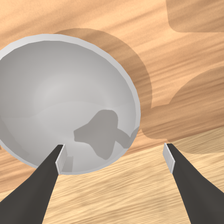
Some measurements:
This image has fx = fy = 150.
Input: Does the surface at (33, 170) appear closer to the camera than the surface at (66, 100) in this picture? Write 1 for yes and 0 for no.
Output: 0
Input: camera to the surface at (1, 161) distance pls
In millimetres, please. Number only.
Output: 134
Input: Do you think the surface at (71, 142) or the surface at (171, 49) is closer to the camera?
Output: surface at (171, 49)
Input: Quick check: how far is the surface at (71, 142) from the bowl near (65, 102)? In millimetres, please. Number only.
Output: 35
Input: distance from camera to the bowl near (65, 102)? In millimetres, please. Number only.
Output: 107
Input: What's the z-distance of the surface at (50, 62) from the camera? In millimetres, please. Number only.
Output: 91
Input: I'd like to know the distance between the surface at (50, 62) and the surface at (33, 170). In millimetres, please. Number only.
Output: 107
